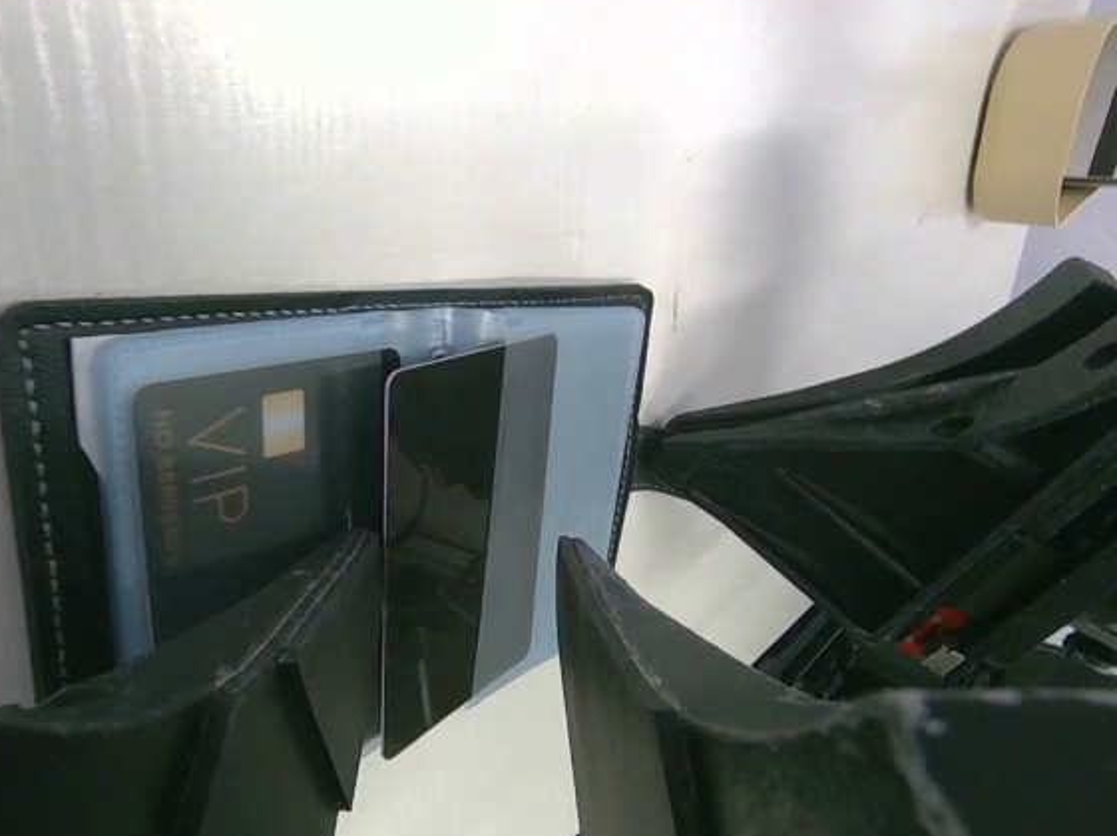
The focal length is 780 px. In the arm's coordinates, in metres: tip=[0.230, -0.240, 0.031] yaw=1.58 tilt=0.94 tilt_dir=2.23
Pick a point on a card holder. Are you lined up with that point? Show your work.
Card holder: at (56, 502)
Where the gripper would land if lowered vertically: (434, 530)
Gap right in the image: about -0.064 m
Gap up in the image: about 0.024 m
Image right, in the arm's axes = (cos(yaw), sin(yaw)) = (cos(1.58), sin(1.58)) = (-0.009, 1.000)
Image up, in the arm's axes = (-sin(yaw), cos(yaw)) = (-1.000, -0.009)
Move = gap right * image right + gap up * image up = -0.064 * (-0.009, 1.000) + 0.024 * (-1.000, -0.009) = (-0.023, -0.064) m
Target = tip + move = (0.230, -0.240) + (-0.023, -0.064) = (0.207, -0.304) m
Length of the move = sqrt((-0.023)^2 + (-0.064)^2) = 0.068 m
Lined up (within 0.02 m)? 0.068 >= 0.02, so no
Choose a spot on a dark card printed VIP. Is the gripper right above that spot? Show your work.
Dark card printed VIP: at (261, 460)
Where the gripper would land if lowered vertically: (434, 530)
Gap right in the image: about -0.034 m
Gap up in the image: about 0.023 m
Image right, in the arm's axes = (cos(yaw), sin(yaw)) = (cos(1.58), sin(1.58)) = (-0.009, 1.000)
Image up, in the arm's axes = (-sin(yaw), cos(yaw)) = (-1.000, -0.009)
Move = gap right * image right + gap up * image up = -0.034 * (-0.009, 1.000) + 0.023 * (-1.000, -0.009) = (-0.023, -0.034) m
Target = tip + move = (0.230, -0.240) + (-0.023, -0.034) = (0.207, -0.274) m
Length of the move = sqrt((-0.023)^2 + (-0.034)^2) = 0.041 m
Lined up (within 0.02 m)? 0.041 >= 0.02, so no
